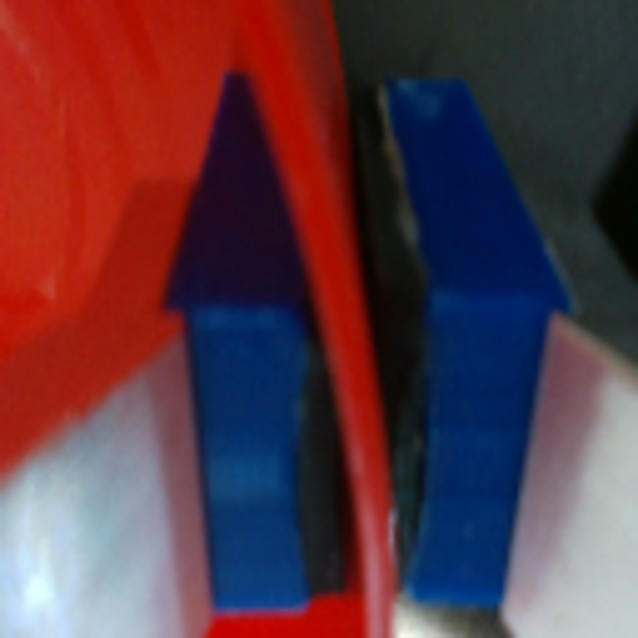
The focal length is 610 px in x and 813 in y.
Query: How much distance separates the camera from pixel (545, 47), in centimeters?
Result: Approximately 26.9 centimeters
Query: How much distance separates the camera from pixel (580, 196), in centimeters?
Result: Approximately 29.3 centimeters
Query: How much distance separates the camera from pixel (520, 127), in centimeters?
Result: Approximately 28.3 centimeters
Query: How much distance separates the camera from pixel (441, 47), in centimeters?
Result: Approximately 27.4 centimeters
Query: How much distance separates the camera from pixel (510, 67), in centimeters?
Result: Approximately 27.4 centimeters
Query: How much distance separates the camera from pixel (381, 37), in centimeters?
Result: Approximately 27.7 centimeters
